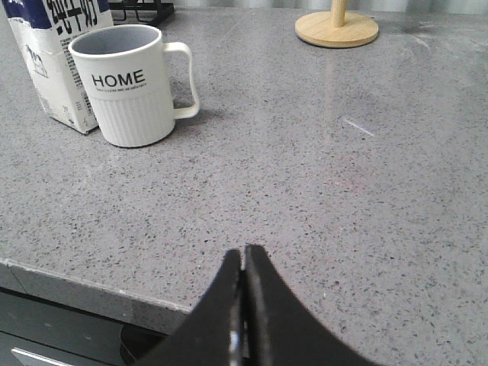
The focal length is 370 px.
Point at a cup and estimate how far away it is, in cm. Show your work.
Pixel: (126, 84)
Edges: (120, 25), (163, 138)
Size in the image = sqrt((163 - 120)^2 + (138 - 25)^2) = 121 px
True size ≈ 11.3 cm
Depth = focal length * true size / size in the image = 370 * 11.3 / 121 = 34.6 cm
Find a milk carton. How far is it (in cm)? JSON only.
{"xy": [53, 68], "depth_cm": 34.1}
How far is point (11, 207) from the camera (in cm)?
30.6
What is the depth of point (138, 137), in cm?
35.5
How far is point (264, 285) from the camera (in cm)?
8.9
